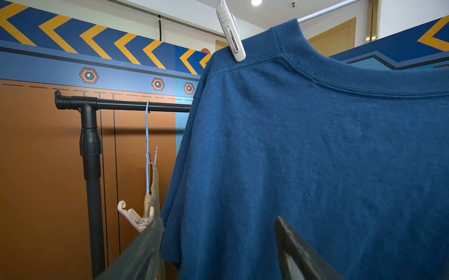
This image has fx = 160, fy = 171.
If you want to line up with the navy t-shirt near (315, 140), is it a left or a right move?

That's right.

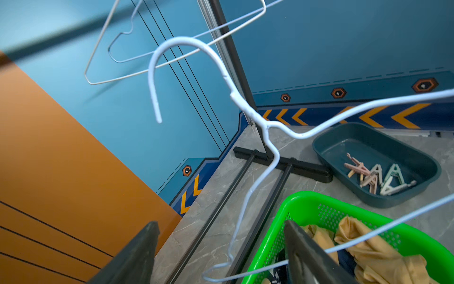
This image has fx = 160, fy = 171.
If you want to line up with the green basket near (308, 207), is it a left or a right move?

That's right.

